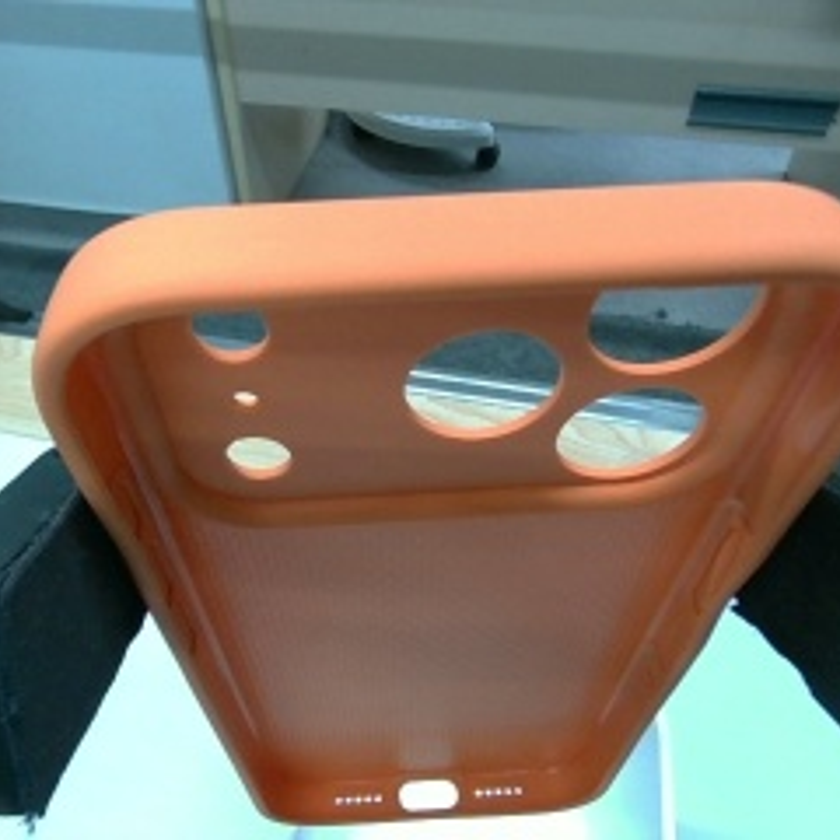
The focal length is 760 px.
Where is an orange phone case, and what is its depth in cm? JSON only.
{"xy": [456, 526], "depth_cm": 8.6}
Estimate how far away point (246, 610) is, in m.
0.10
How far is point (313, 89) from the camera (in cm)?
133.8
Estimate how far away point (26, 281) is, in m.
1.58
